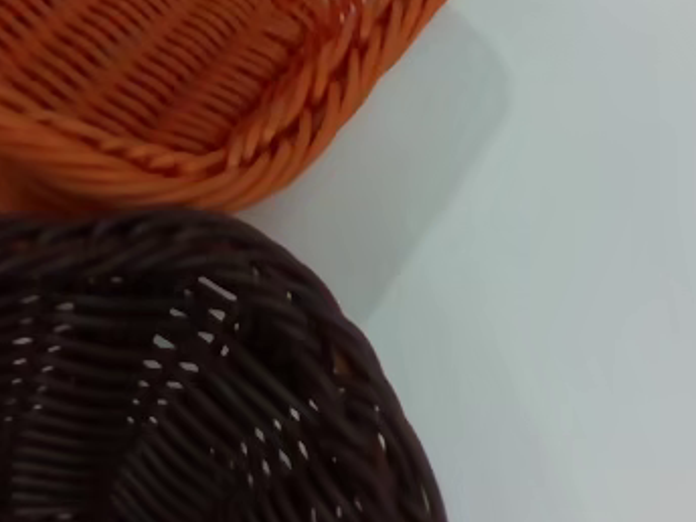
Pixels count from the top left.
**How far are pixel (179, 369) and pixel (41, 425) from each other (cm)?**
~3 centimetres

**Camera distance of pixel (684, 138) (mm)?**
~459 millimetres

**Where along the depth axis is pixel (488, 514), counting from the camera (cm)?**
~34 centimetres

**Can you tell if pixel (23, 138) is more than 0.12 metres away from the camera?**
Yes

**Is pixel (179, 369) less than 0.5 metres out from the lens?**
Yes

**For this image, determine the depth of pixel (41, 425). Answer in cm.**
~25 centimetres

